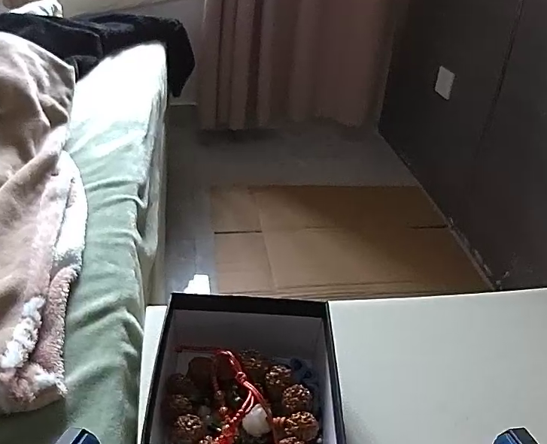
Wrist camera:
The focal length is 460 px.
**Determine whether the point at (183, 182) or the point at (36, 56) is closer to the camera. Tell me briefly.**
That's the point at (36, 56).

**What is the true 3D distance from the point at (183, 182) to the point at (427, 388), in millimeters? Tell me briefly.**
They're about 1191 millimetres apart.

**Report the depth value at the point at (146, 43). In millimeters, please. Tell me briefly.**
Approximately 1105 millimetres.

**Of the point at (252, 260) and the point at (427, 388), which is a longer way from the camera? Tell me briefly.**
My answer is the point at (252, 260).

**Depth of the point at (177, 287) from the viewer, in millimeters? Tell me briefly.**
Close to 1023 millimetres.

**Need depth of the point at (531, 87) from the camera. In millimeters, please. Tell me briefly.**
Looks like 932 millimetres.

